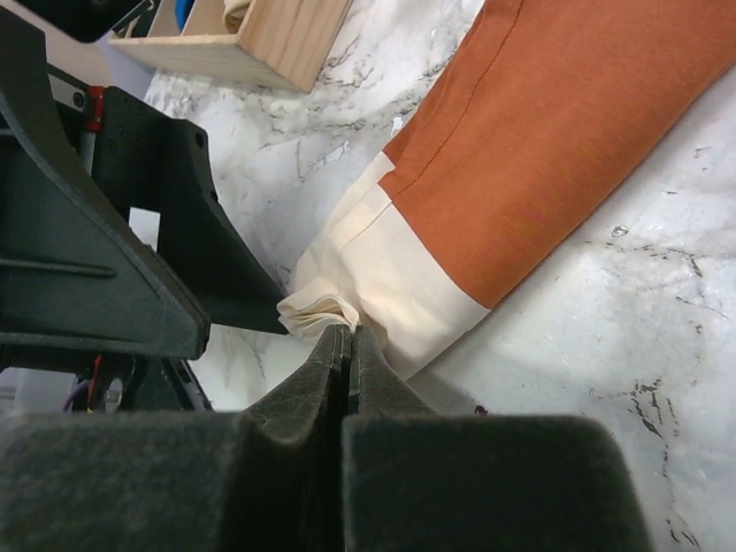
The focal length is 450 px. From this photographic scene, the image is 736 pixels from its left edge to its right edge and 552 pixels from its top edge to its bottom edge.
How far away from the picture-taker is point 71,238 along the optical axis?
0.457ft

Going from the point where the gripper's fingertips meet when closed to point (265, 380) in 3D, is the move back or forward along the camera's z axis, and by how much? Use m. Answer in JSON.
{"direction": "forward", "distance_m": 0.073}

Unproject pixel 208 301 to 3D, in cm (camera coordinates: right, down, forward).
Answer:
(-7.9, 1.1, 21.8)

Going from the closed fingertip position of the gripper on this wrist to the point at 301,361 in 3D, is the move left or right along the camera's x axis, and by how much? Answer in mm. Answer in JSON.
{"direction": "left", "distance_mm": 26}

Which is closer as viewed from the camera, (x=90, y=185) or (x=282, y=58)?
(x=90, y=185)

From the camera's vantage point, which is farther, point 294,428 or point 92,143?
point 92,143

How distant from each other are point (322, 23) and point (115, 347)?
0.208 m

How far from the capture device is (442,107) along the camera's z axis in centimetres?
16.3

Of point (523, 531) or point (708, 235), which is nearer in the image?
point (523, 531)

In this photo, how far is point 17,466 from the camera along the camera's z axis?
0.031m

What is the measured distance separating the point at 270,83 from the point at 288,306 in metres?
0.183

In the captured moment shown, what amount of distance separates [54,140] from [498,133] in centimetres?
13.8

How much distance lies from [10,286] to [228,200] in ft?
0.570

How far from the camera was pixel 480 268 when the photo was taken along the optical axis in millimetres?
132

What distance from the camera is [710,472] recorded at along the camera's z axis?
9.7 centimetres

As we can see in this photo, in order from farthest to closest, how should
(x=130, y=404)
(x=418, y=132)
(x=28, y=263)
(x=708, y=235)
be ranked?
(x=130, y=404), (x=418, y=132), (x=28, y=263), (x=708, y=235)

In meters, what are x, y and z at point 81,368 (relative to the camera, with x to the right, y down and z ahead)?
(-0.245, 0.075, 0.375)

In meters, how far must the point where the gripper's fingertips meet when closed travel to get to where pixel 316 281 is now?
0.036

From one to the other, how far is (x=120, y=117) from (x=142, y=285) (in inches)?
4.06

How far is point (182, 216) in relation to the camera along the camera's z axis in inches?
8.77

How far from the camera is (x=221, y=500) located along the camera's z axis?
0.033m

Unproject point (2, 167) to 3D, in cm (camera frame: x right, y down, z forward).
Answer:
(-11.5, -3.5, 13.9)

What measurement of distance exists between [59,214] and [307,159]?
13.3 cm

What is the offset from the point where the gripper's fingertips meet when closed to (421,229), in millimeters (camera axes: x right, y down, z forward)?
(22, -36, 1)

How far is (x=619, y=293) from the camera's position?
0.119 meters

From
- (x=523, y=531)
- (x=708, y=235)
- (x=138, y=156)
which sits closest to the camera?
(x=523, y=531)

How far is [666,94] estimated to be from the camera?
0.370ft
